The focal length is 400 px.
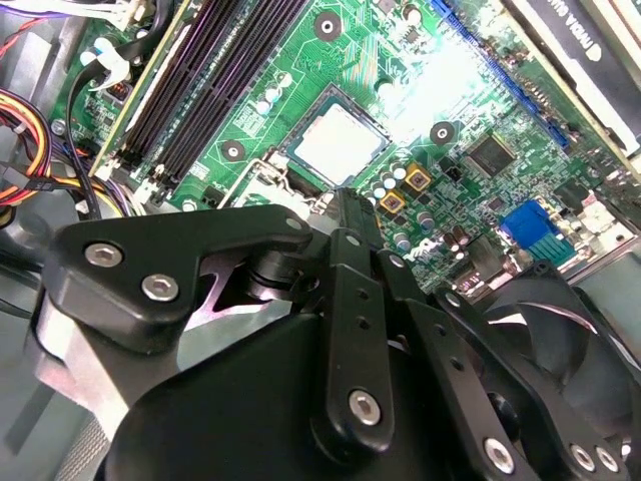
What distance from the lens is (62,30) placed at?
0.587 ft

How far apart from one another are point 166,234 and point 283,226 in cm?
3.5

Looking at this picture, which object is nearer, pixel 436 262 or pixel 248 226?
pixel 248 226

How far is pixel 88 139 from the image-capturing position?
0.654 ft

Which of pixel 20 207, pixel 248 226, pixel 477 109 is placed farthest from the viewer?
pixel 20 207

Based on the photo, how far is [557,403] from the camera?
0.307ft

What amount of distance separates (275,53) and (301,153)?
0.047m

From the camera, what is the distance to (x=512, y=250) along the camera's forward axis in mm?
230

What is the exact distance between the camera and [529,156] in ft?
0.677

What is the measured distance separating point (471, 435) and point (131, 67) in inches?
7.16

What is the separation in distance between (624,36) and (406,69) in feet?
0.289

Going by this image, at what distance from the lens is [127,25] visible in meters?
0.150

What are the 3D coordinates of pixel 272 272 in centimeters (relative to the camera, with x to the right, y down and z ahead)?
(-1.3, 1.0, 11.2)

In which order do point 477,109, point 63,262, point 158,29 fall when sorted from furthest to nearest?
point 477,109, point 158,29, point 63,262

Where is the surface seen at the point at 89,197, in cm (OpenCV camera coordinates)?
(-12.0, -2.1, 20.5)

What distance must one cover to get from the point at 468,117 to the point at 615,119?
79 millimetres

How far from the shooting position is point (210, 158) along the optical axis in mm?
207

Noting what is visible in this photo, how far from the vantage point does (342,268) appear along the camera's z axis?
100 millimetres

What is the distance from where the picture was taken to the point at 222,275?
10.1 centimetres

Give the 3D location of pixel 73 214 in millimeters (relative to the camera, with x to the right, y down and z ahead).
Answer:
(-149, -14, 238)

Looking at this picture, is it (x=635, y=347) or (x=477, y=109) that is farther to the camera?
(x=477, y=109)

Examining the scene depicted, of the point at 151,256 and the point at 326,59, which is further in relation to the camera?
the point at 326,59

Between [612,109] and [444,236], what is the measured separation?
0.123 m
